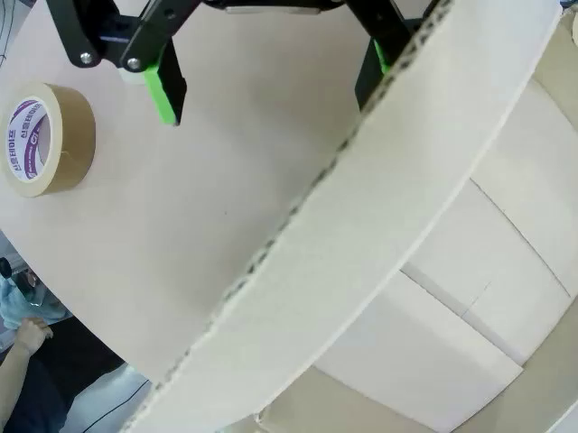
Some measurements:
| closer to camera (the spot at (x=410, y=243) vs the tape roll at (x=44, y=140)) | the spot at (x=410, y=243) |
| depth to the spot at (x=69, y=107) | 9.3 in |
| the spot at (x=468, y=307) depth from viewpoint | 10.2 in |
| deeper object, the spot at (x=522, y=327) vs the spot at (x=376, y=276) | the spot at (x=522, y=327) |
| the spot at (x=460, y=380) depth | 10.6 in |
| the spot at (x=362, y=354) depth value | 10.9 in |
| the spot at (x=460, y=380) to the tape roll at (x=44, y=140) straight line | 20.3 in |
